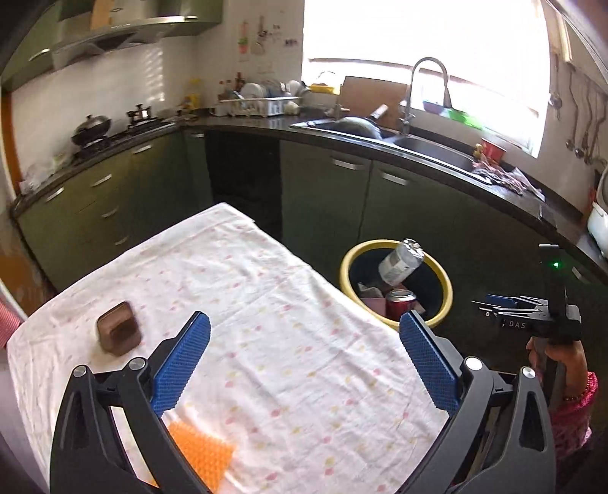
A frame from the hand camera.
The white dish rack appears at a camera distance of 1101 millimetres.
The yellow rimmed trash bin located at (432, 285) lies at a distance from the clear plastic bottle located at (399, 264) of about 100 millimetres.
